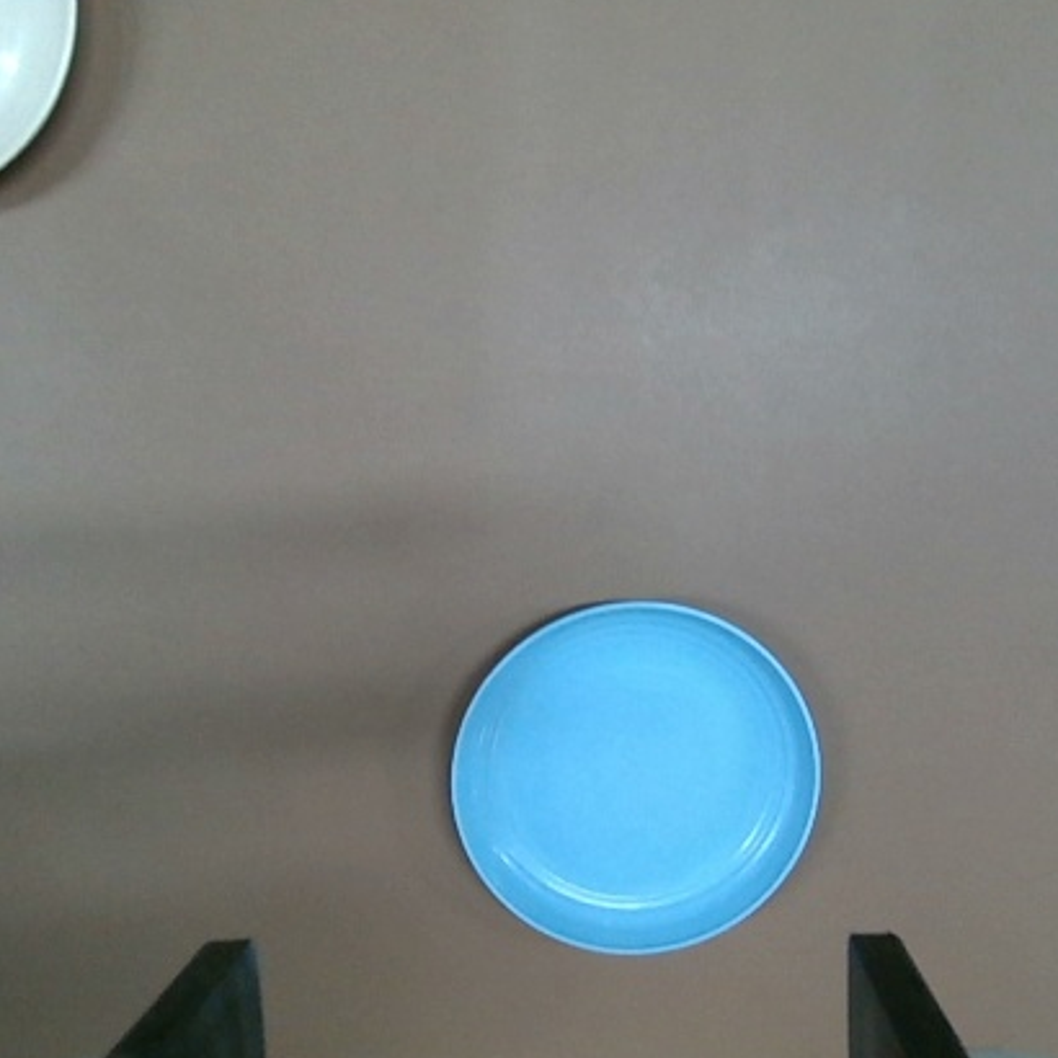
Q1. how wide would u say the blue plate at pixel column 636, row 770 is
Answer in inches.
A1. About 7.8 inches, judging by the image.

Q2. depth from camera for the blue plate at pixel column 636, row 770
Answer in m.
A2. Approximately 0.548 metres.

